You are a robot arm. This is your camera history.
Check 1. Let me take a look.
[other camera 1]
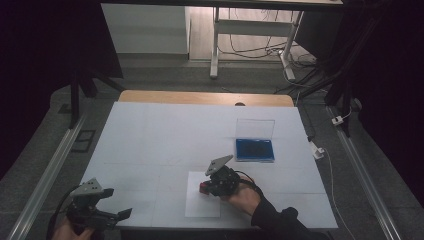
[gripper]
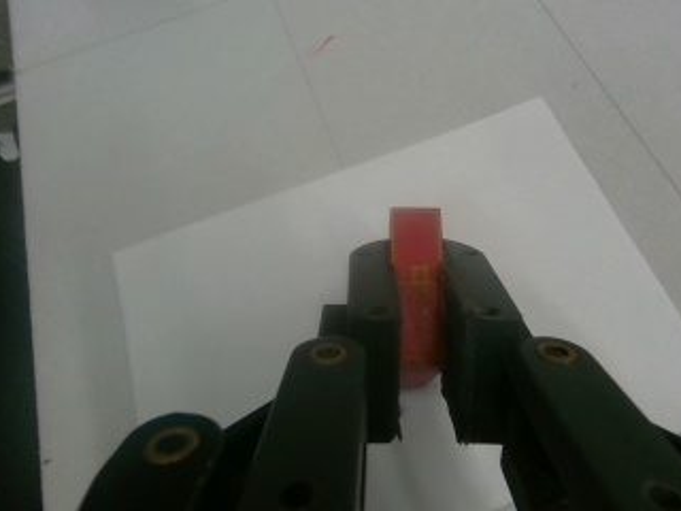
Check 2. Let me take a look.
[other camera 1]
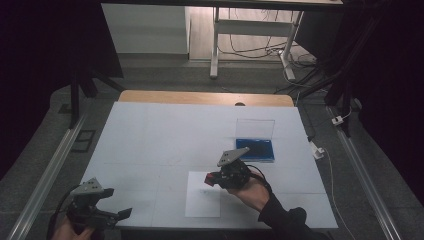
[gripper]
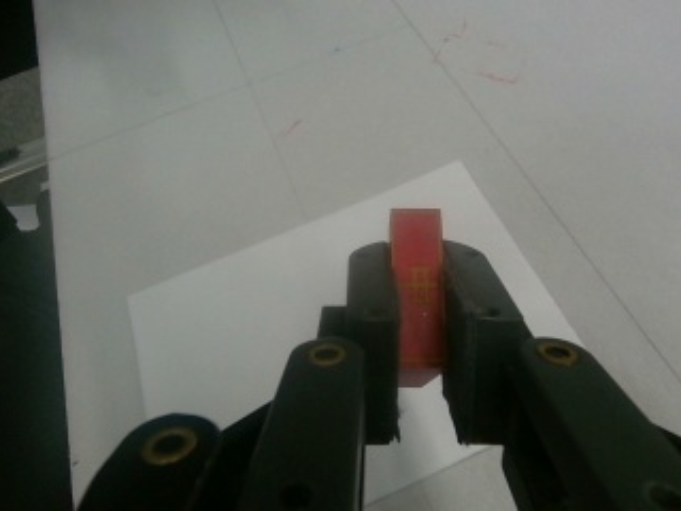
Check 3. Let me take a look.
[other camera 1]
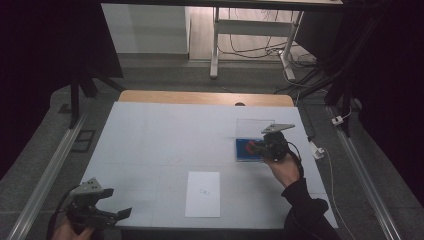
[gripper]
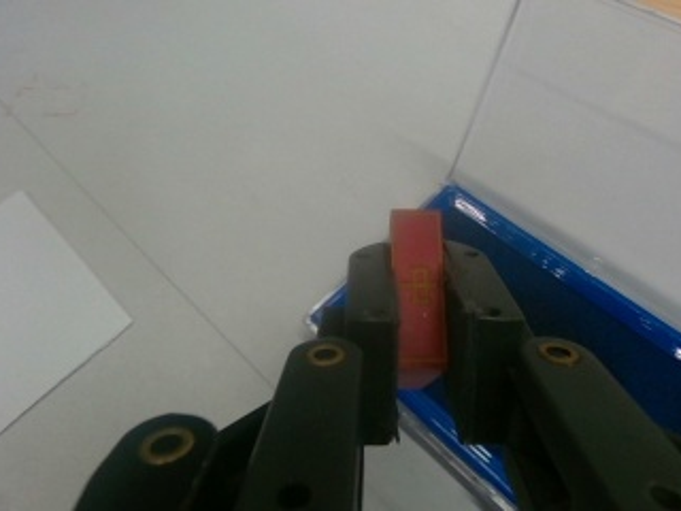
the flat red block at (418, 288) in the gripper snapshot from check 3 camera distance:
4 inches
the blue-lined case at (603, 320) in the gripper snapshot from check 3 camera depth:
6 inches
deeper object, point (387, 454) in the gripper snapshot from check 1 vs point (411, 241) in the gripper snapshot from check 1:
Point (387, 454) in the gripper snapshot from check 1
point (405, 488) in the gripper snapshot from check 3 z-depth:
6 inches
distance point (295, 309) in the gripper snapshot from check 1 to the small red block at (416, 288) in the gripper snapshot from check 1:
2 inches
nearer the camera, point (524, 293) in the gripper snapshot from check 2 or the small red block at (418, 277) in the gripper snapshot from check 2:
The small red block at (418, 277) in the gripper snapshot from check 2
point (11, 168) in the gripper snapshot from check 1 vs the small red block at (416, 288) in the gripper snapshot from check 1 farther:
Point (11, 168) in the gripper snapshot from check 1
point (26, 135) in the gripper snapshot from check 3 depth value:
10 inches
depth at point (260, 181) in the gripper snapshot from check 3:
9 inches
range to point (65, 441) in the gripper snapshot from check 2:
7 inches
